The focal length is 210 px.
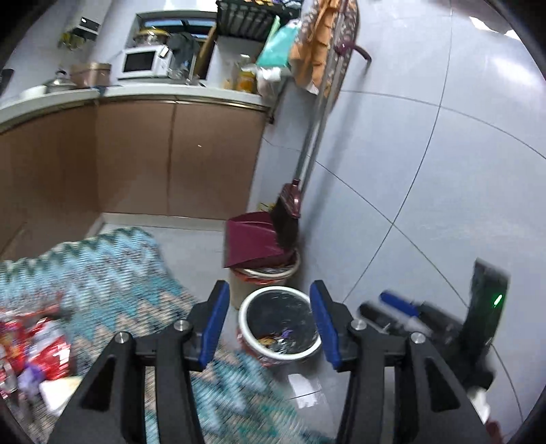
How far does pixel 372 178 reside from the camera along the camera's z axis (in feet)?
1.633

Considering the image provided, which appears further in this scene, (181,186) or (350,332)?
(181,186)

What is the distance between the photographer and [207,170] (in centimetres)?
102.7

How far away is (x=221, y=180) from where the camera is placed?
108.3cm

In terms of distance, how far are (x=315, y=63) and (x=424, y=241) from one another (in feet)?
2.372

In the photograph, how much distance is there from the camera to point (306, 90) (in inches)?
27.84

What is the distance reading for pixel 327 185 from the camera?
2.315 ft

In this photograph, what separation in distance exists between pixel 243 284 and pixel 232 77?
1.350m

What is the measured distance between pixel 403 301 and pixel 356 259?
0.340 metres

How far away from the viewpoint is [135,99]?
70.2 cm

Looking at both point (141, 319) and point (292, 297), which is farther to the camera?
point (292, 297)

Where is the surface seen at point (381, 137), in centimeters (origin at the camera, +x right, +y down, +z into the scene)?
(29.2, -24.3, 45.9)

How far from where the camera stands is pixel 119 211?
1.011m

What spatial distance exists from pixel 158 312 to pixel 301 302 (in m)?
0.476

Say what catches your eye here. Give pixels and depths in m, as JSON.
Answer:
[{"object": "maroon dustpan", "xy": [250, 242], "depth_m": 0.749}]

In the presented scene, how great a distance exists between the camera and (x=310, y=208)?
81.3 cm

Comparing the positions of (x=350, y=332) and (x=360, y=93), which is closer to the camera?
(x=350, y=332)

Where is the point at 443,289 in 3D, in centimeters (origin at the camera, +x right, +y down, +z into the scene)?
(33.1, 11.4, 28.7)
